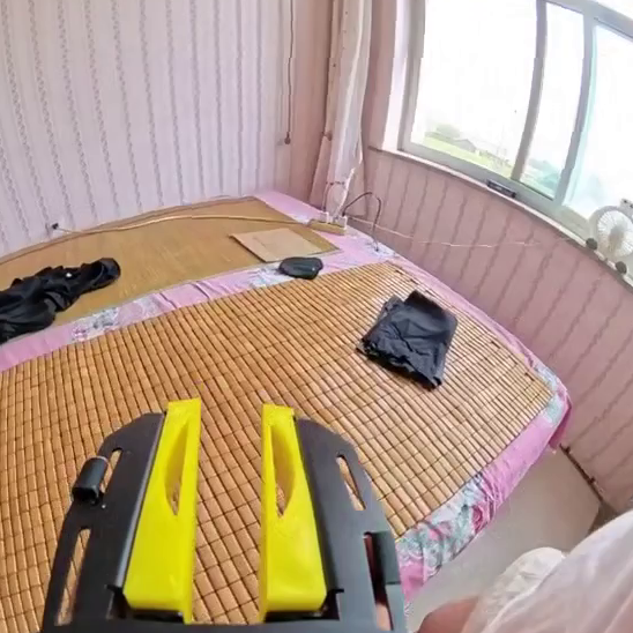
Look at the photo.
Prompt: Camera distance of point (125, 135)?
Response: 5.3 ft, roughly.

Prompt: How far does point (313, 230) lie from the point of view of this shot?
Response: Estimated at 6.1 ft.

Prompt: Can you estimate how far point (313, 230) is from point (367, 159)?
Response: Approximately 3.2 ft.

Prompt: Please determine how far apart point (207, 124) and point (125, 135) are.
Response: I'd say 1.7 ft.

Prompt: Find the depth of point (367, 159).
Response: Its depth is about 7.9 ft.

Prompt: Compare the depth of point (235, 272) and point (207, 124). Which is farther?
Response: Point (207, 124) lies farther out.

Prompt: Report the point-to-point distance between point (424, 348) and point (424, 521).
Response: 1.9 ft

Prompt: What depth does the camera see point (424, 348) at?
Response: Around 3.6 ft.

